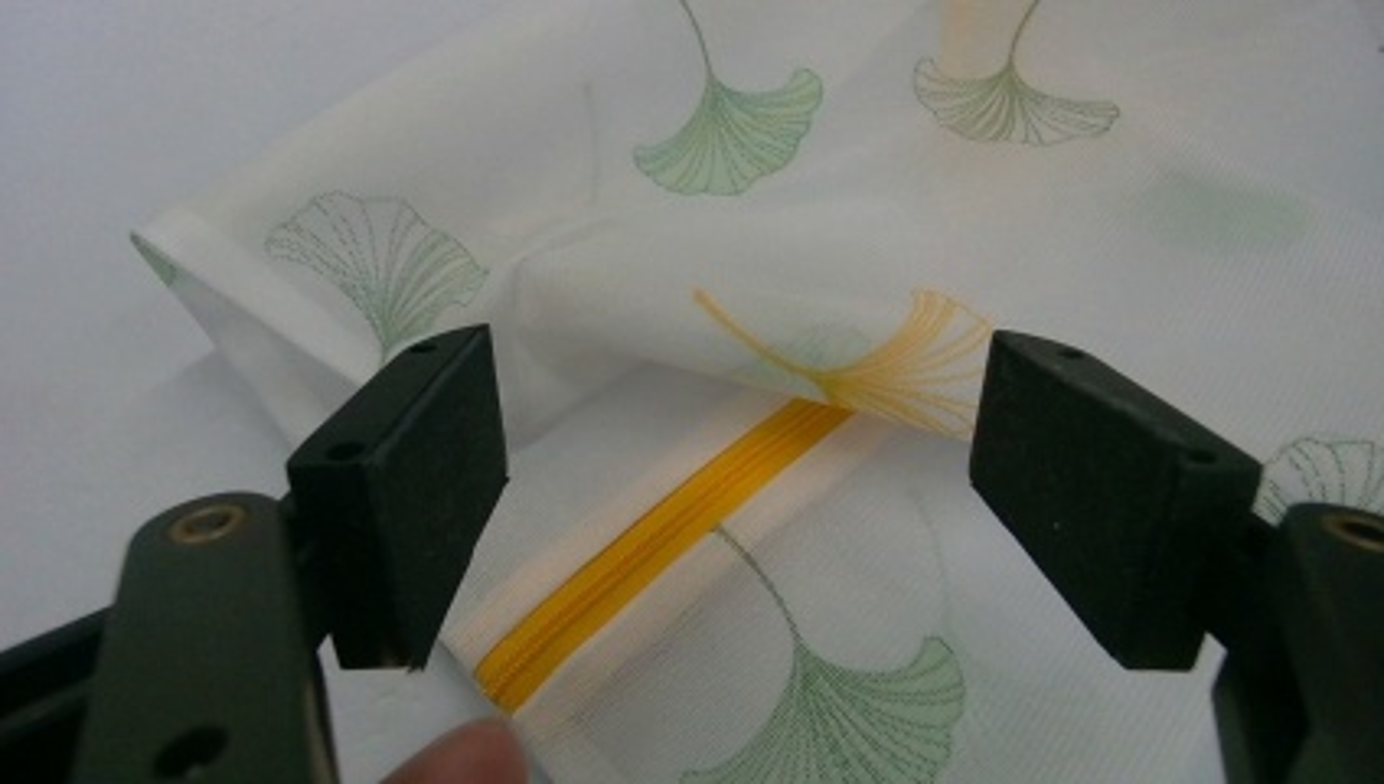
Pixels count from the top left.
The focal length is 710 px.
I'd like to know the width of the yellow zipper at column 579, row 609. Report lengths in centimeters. 1.1
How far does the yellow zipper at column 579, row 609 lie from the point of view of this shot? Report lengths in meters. 0.141
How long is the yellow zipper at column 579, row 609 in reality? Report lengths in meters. 0.092
